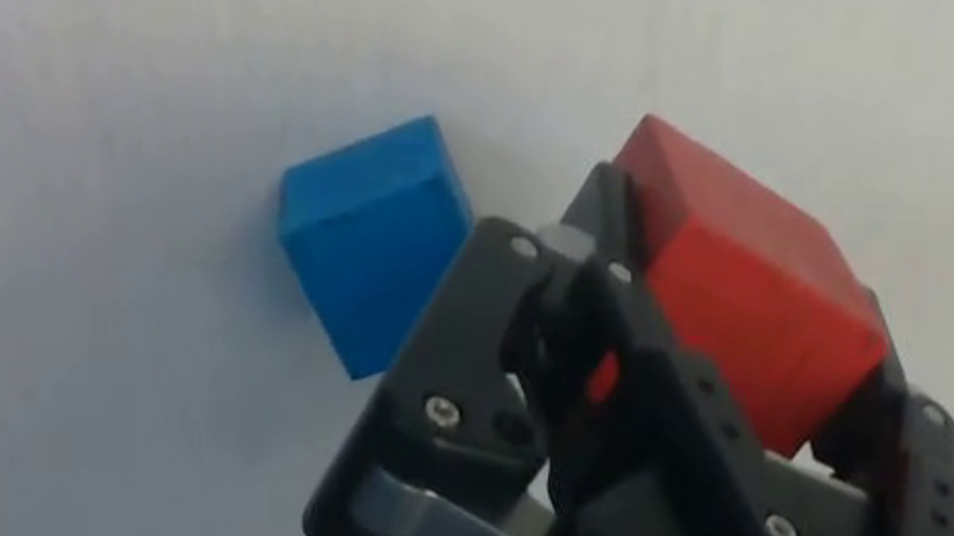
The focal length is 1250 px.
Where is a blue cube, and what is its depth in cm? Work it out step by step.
Pixel: (373, 213)
Edges: (302, 283), (470, 216)
Apparent span = √((470 − 302)² + (283 − 216)²) = 181 px
Actual span ≈ 5.0 cm
Distance from the camera = focal length × actual span / apparent span = 1250 × 5.0 / 181 = 34.5 cm
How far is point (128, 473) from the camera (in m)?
0.425
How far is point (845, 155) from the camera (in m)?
0.404
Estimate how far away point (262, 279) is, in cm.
39.6
